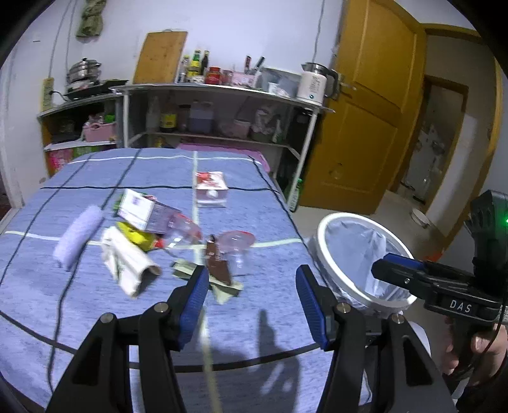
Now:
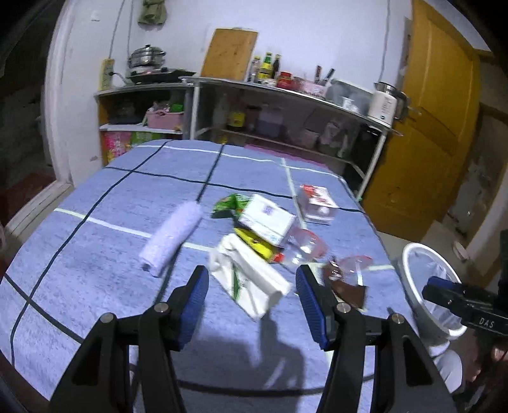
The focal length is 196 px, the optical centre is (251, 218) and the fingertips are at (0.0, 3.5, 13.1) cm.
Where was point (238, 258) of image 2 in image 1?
[114, 246]
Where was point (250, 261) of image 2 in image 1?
[120, 248]
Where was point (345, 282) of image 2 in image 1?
[216, 260]
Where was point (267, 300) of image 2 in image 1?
[135, 280]
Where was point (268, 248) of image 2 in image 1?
[142, 235]
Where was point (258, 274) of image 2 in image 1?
[124, 258]
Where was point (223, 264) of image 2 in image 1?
[109, 253]
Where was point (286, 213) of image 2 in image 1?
[148, 200]
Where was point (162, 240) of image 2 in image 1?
[66, 240]
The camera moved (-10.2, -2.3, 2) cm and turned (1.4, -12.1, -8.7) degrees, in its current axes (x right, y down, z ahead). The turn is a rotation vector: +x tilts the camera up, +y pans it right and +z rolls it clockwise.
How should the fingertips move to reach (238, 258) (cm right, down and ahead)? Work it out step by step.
Match in image 1: (114, 246)
Lens distortion: too large to triangulate
Depth by eye ≈ 18.0 cm
Right of the camera ≈ -1.1 cm
Down from the camera ≈ 3.8 cm
From the fingertips = (right, down, depth) - fingertips = (-1.1, 3.8, 18.0) - (0.0, 3.5, 13.1) = (-1.1, 0.3, 4.9) cm
Between the fingers? no
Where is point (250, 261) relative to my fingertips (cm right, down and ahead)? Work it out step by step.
Match in image 1: (120, 248)
Lens distortion: too large to triangulate
Depth by eye ≈ 17.5 cm
Right of the camera = (x - centre x) × depth / focal length = (250 - 251) × 17.5 / 196 = -0.1 cm
Down from the camera = (y - centre y) × depth / focal length = (261 - 218) × 17.5 / 196 = 3.8 cm
From the fingertips = (right, down, depth) - fingertips = (-0.1, 3.8, 17.5) - (0.0, 3.5, 13.1) = (-0.1, 0.3, 4.4) cm
Between the fingers? no
